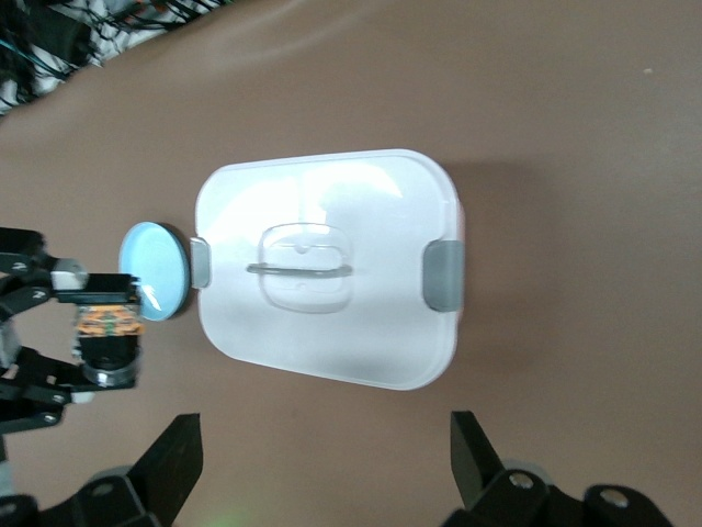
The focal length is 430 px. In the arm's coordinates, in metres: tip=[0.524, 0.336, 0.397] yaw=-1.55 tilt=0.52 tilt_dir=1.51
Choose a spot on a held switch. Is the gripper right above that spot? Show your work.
Held switch: pixel (108, 324)
Spot straight below the gripper: (507, 291)
Error right in the picture: about -0.287 m
Error up in the picture: about -0.006 m
Picture right, in the arm's axes = (cos(yaw), sin(yaw)) = (cos(-1.55), sin(-1.55)) = (0.021, -1.000)
Picture up, in the arm's axes = (-sin(yaw), cos(yaw)) = (1.000, 0.021)
Move = error right * picture right + error up * picture up = -0.287 * (0.021, -1.000) + (-0.006) * (1.000, 0.021) = (-0.012, 0.287) m
New position = tip + move = (0.524, 0.336) + (-0.012, 0.287) = (0.512, 0.623) m
Distance to move = sqrt((-0.012)^2 + 0.287^2) = 0.287 m
Lined up (within 0.02 m)? 0.287 >= 0.02, so no
